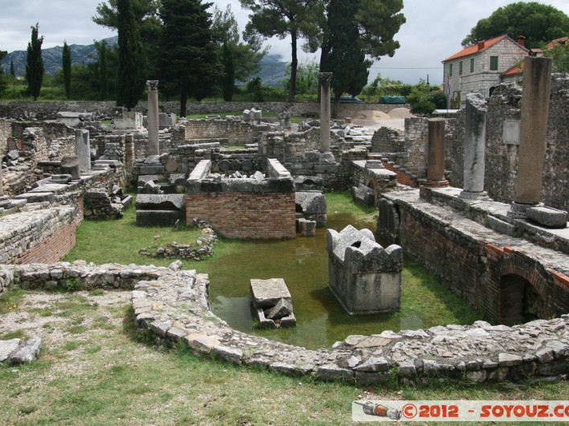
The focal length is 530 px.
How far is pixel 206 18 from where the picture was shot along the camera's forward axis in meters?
39.8

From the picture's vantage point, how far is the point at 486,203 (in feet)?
32.5

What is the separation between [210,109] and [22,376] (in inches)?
1585

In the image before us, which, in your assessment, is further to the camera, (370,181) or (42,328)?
(370,181)

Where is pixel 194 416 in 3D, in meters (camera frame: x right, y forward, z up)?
(-0.69, 4.00, -1.55)

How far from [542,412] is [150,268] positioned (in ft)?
17.3

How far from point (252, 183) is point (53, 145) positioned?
33.9ft

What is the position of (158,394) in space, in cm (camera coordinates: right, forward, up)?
(-103, 432, -149)

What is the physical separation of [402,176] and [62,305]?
14.2m

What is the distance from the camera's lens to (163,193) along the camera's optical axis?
49.5 feet

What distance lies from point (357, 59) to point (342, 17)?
11.8 feet

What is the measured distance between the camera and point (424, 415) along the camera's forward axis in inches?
164

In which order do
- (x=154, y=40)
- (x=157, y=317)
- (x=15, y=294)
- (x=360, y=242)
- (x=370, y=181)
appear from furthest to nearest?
(x=154, y=40), (x=370, y=181), (x=360, y=242), (x=15, y=294), (x=157, y=317)

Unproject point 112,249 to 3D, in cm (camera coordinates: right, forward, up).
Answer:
(-349, 1065, -75)

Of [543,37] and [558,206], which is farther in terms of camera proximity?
[543,37]

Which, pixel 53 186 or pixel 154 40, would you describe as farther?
pixel 154 40

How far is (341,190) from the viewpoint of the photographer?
18.1 m

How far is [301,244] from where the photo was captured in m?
11.8

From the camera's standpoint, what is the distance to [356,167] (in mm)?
17411

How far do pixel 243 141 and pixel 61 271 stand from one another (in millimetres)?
23607

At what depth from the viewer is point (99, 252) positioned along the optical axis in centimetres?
1052

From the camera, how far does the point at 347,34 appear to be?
42.2 meters

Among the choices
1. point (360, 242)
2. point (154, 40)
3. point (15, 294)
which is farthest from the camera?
point (154, 40)
